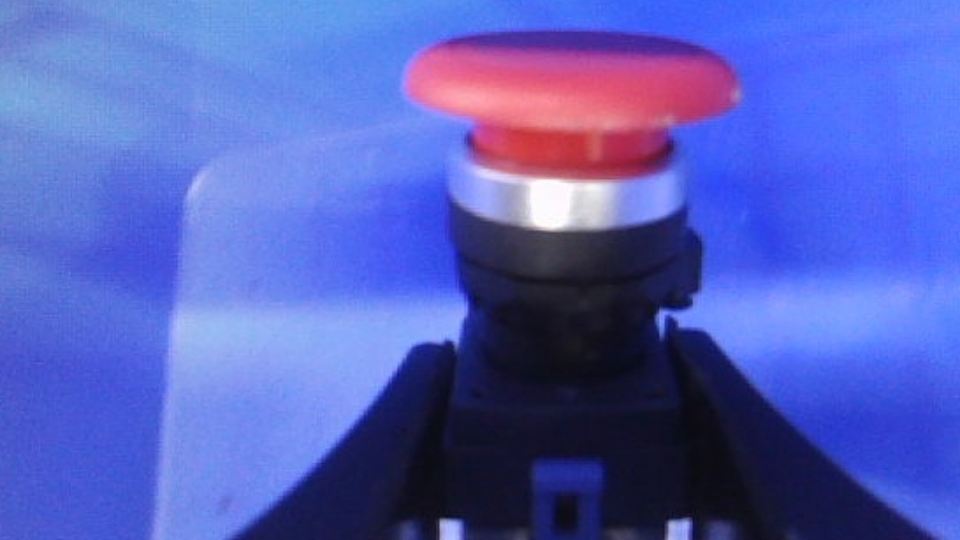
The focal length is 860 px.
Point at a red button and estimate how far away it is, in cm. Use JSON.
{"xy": [588, 102], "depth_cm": 8.4}
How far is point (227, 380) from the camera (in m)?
0.216
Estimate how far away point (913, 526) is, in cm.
7.1
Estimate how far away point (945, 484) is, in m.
0.140
